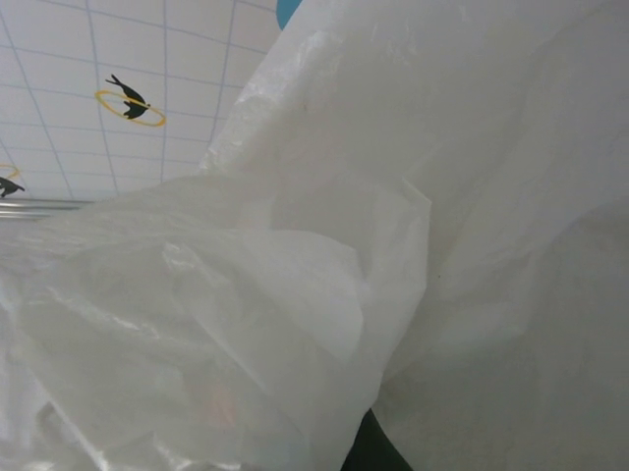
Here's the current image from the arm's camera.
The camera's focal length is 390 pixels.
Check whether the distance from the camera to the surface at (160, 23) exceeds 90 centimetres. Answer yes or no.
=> No.
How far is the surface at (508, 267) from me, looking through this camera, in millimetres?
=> 206 millimetres.
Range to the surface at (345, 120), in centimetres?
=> 21.0 centimetres.
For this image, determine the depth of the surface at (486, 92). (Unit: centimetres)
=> 20.9 centimetres.
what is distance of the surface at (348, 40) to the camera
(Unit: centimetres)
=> 19.3 centimetres.
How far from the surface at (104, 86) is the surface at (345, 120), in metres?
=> 0.510 metres.
